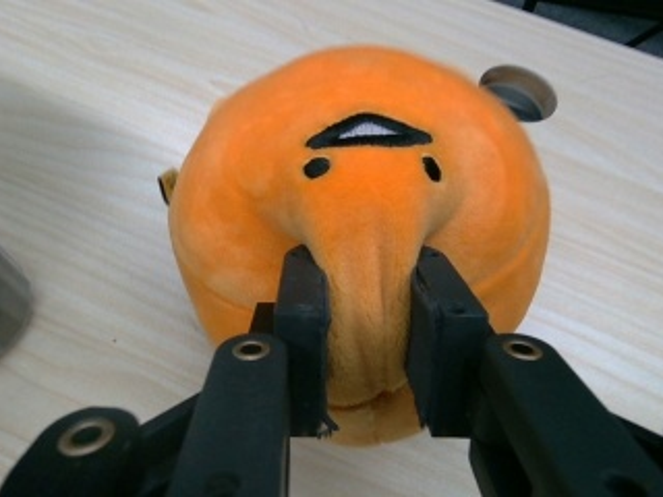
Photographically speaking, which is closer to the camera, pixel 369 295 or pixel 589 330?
pixel 369 295

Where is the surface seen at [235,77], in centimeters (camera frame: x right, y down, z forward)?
(-5.8, -10.3, 26.9)

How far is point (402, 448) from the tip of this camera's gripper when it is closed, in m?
0.104

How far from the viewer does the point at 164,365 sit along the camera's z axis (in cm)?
18.9

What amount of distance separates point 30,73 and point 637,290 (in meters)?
0.353

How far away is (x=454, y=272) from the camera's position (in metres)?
0.091

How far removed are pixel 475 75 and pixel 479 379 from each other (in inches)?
10.32

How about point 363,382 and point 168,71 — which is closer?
point 363,382

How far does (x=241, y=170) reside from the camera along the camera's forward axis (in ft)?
0.410

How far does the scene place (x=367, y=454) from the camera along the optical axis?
0.594ft

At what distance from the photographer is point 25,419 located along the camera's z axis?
174 millimetres

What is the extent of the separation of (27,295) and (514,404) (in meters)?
0.200

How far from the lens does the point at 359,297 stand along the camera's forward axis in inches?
3.55

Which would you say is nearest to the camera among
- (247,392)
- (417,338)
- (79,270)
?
(247,392)

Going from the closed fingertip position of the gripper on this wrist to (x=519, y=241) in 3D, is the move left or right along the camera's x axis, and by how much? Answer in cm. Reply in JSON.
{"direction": "right", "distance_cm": 4.6}

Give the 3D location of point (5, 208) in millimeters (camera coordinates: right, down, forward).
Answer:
(-160, -20, 215)

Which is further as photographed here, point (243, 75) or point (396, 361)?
point (243, 75)

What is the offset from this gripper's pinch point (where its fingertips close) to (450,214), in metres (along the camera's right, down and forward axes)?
(0.025, -0.017, 0.006)

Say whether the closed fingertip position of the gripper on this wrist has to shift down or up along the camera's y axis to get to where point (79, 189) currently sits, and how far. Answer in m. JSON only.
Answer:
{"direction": "up", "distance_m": 0.038}

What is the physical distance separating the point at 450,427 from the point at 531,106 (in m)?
0.269

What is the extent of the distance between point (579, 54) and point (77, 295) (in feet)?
1.124

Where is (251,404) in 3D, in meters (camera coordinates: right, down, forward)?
(-0.011, 0.021, 0.060)

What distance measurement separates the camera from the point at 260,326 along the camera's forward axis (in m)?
0.086

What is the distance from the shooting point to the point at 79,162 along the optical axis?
23.1 cm

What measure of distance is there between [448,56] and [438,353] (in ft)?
0.881

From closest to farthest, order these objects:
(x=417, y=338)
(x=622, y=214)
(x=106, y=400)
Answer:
(x=417, y=338), (x=106, y=400), (x=622, y=214)

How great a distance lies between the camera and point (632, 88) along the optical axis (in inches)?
11.86
